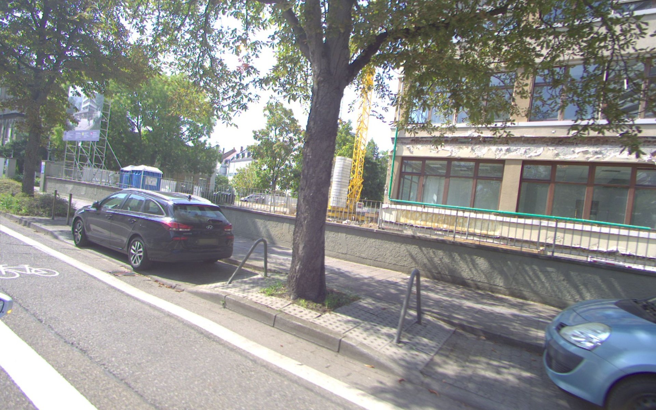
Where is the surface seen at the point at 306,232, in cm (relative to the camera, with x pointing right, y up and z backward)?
(-33, -25, -497)

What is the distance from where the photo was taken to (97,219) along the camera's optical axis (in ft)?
24.1

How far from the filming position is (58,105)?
13751 mm

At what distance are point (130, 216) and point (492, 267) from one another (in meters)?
7.76

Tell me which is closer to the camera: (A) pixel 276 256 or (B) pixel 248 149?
(A) pixel 276 256

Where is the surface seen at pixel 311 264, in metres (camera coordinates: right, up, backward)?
(-0.27, -0.72, -5.00)

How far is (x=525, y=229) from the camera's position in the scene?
15.1 meters

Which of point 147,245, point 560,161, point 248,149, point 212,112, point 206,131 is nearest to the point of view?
point 147,245

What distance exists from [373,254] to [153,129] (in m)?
33.6

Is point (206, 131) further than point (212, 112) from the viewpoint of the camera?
Yes

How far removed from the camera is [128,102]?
3107 centimetres

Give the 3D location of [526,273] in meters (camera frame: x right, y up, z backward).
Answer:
(4.20, -1.22, -7.18)

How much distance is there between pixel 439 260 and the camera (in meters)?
8.17

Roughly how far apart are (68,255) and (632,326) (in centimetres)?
907

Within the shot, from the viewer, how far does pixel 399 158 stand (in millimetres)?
18524

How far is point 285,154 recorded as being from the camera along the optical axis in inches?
1769

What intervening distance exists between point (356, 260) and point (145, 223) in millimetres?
5309

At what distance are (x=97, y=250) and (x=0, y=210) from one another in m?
6.59

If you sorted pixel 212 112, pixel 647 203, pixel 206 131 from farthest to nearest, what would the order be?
pixel 206 131
pixel 647 203
pixel 212 112

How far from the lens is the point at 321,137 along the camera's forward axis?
4971 mm

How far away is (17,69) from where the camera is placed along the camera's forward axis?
13363 mm

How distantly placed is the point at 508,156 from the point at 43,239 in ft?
56.7

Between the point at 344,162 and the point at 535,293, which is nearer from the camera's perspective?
the point at 535,293
